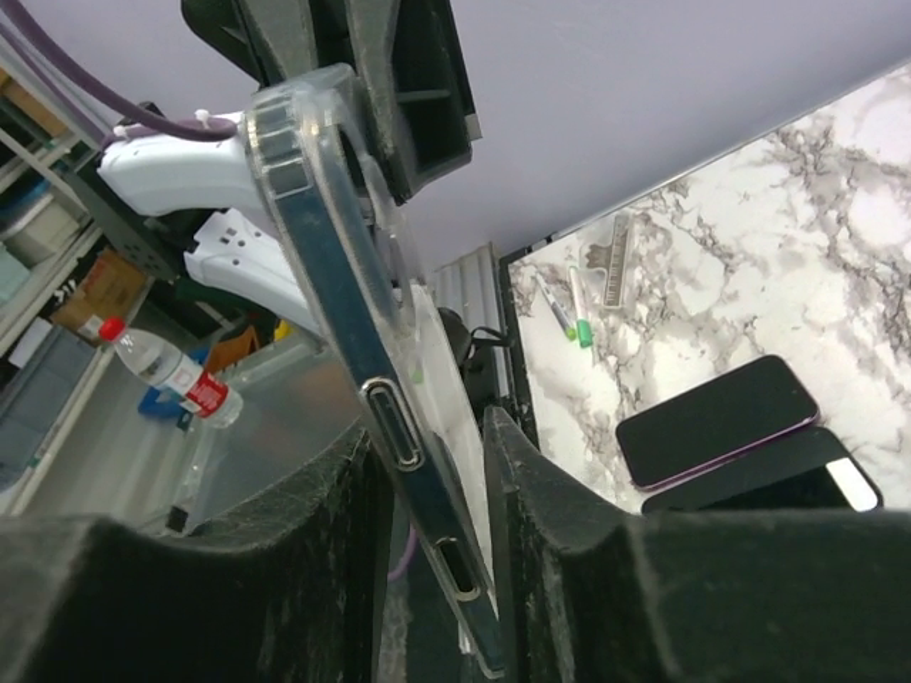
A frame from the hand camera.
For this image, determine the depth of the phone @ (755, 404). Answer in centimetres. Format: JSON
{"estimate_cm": 43.1}
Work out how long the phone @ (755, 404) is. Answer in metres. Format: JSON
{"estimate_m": 0.144}
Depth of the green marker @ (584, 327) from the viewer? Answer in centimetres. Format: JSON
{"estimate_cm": 59.0}
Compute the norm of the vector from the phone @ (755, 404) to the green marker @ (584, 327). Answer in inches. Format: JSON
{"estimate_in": 7.8}
